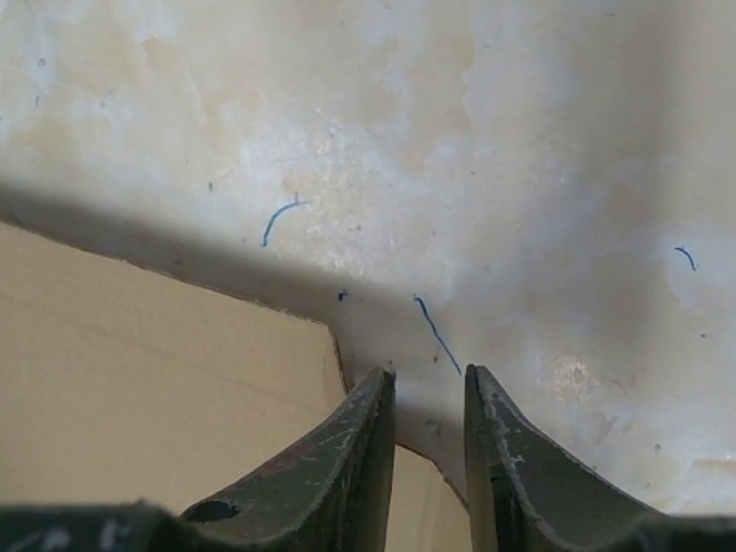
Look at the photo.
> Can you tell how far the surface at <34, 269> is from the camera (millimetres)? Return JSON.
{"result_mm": 221}
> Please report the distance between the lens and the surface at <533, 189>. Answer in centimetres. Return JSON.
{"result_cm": 16}
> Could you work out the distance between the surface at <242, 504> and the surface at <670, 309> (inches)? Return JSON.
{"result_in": 4}
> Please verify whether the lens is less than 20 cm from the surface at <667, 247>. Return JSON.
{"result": true}
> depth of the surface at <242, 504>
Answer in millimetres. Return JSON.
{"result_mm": 76}
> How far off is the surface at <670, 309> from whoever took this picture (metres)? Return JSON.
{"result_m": 0.15}
